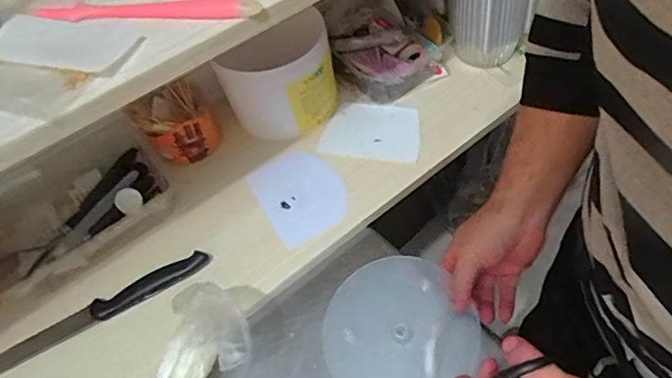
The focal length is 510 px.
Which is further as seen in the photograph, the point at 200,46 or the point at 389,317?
the point at 389,317

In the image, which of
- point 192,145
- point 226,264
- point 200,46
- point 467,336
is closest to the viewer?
point 200,46

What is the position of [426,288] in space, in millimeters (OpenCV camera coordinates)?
(93, 101, 507)

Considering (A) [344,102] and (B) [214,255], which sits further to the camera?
(A) [344,102]

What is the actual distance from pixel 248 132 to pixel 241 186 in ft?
0.31

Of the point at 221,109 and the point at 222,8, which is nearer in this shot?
the point at 222,8

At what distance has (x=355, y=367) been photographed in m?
0.49

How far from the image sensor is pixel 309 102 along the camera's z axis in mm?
645

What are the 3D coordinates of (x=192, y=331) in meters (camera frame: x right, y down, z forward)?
(-0.126, 0.129, 0.480)

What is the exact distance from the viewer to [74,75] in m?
0.38

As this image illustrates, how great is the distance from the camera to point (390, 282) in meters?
0.52

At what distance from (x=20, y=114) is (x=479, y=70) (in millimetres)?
552

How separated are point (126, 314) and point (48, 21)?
295mm

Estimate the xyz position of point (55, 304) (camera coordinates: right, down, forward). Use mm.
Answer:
(-290, 122, 580)

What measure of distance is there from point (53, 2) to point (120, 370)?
0.34 meters

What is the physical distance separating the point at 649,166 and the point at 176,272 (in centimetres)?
47.6

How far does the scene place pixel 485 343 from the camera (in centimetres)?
48.2

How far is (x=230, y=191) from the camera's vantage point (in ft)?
2.12

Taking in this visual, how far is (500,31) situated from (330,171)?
28.9 centimetres

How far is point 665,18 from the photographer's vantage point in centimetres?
20.0

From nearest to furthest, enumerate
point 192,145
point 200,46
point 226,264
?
point 200,46, point 226,264, point 192,145

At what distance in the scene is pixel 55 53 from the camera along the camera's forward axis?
39.3 cm

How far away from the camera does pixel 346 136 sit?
67.0cm
